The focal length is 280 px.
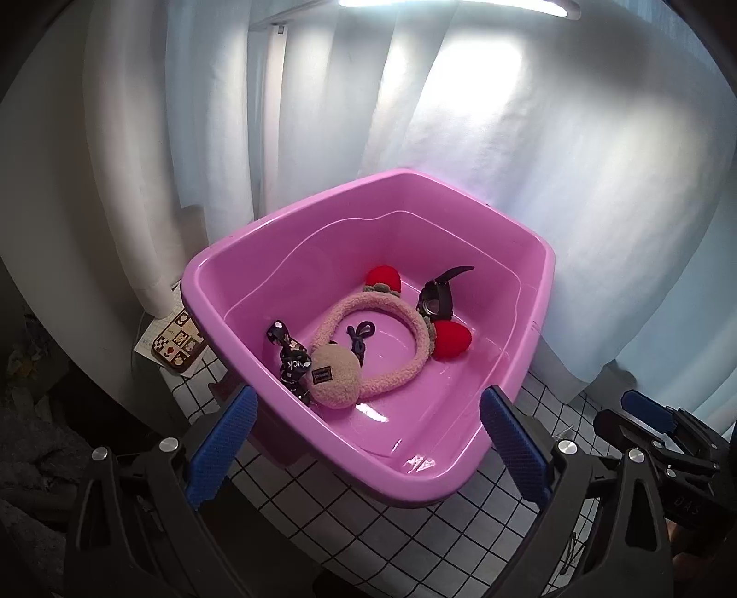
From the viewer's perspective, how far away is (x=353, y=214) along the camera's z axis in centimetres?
34.5

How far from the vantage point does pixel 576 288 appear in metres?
0.30

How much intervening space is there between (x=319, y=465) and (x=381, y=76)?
21.95 inches

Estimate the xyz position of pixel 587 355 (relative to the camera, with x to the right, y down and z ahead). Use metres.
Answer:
(0.301, 0.067, 0.301)

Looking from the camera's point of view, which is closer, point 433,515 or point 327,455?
point 327,455

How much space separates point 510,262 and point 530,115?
208 mm

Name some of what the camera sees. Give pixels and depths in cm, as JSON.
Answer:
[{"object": "small dark bow", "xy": [359, 338], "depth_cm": 38.5}, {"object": "black watch", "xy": [436, 301], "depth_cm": 42.2}, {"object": "pink tub", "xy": [216, 294], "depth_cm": 22.5}, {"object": "fuzzy pink headband", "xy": [416, 331], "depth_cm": 39.9}, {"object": "dark printed ribbon", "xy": [290, 353], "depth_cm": 31.4}]

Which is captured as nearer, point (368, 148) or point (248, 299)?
point (248, 299)

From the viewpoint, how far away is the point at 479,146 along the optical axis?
30.2 cm

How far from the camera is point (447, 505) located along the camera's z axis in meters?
0.26

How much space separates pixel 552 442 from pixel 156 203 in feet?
1.58

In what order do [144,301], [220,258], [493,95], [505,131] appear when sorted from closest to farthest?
[220,258], [493,95], [505,131], [144,301]

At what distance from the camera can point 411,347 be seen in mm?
402

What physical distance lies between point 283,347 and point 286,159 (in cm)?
29.2

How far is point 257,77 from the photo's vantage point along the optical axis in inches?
10.51

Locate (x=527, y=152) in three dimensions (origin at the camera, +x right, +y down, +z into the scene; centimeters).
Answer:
(20.7, -20.4, 28.7)

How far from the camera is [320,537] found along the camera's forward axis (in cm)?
22.3

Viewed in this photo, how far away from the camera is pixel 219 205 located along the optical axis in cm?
33.8
